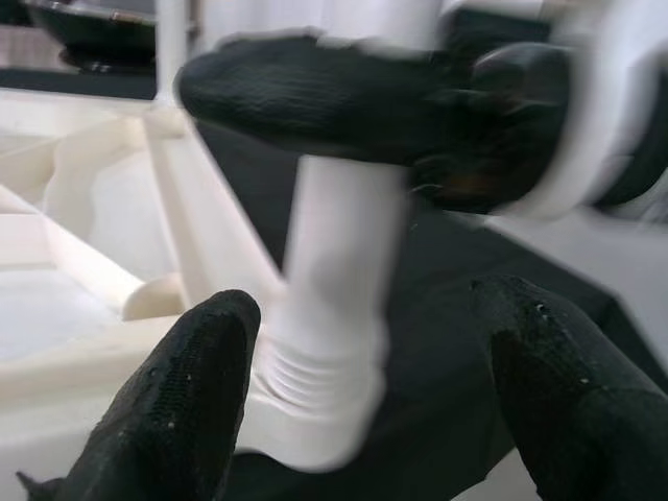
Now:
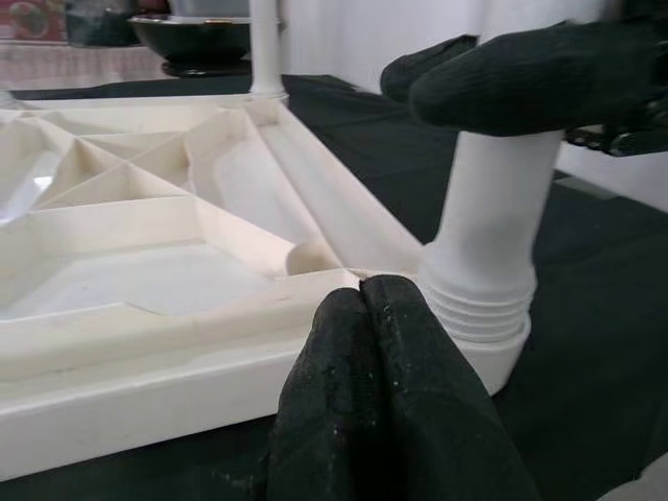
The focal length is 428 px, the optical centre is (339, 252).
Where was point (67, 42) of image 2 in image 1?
out of view
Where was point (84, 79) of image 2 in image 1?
out of view
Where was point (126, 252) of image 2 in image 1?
out of view
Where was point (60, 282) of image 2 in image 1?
out of view
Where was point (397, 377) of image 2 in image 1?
on the gripper
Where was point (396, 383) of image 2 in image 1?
on the gripper
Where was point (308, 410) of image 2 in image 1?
on the gripper
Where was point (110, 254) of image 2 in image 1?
out of view
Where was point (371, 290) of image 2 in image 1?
on the gripper
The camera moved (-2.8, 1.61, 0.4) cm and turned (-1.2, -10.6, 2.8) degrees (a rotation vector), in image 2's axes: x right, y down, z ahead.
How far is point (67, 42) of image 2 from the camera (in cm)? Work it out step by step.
Same point in image 1: out of view, so can't triangulate
Depth ~ 108.0 cm
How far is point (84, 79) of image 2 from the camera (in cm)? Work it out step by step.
Same point in image 1: out of view, so can't triangulate
Depth ~ 113.5 cm
